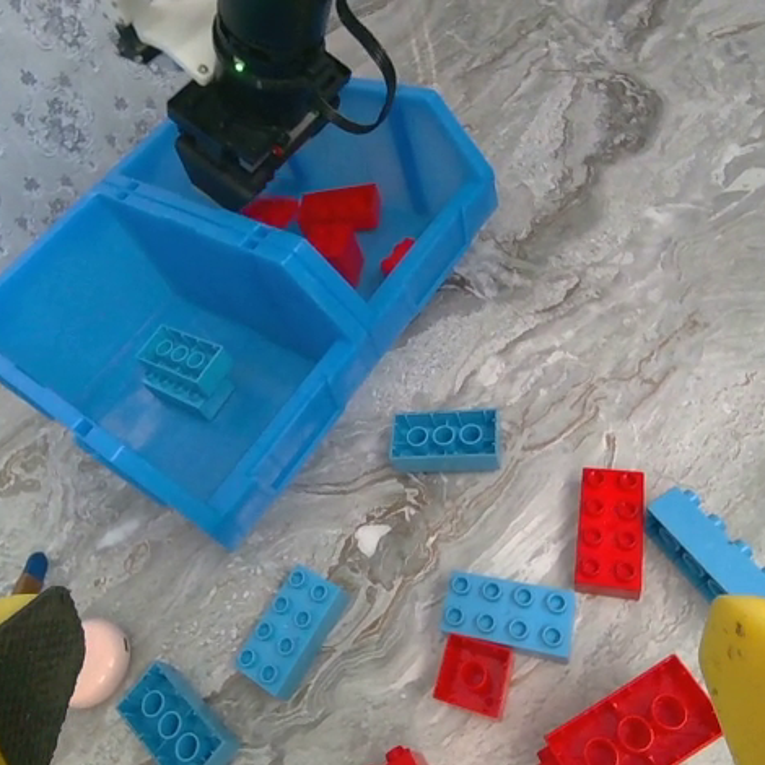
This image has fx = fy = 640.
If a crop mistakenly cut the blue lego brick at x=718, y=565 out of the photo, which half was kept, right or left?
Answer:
left
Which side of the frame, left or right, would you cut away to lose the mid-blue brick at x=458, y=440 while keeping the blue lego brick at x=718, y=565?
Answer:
left
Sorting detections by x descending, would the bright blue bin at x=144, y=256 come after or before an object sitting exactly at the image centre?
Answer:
after
